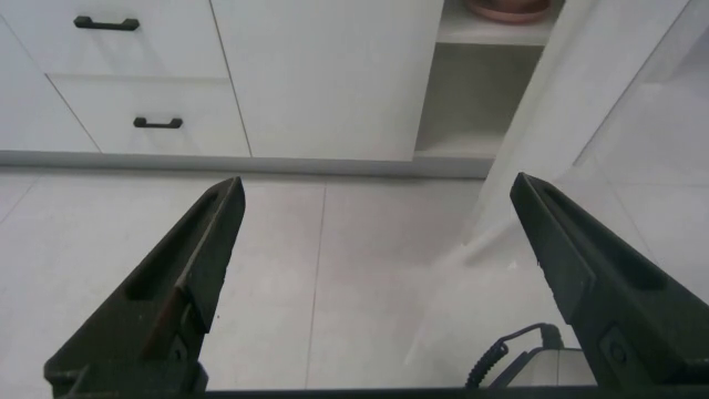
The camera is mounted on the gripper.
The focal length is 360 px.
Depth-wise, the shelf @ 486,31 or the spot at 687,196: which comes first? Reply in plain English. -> Between the shelf @ 486,31 and the spot at 687,196, the one that comes first in depth is the shelf @ 486,31.
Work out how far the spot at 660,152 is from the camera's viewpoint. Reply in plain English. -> The distance between the camera and the spot at 660,152 comes out to 1124 mm.
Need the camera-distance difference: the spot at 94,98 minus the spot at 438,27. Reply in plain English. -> The depth of the spot at 94,98 exceeds that of the spot at 438,27 by 118 mm.
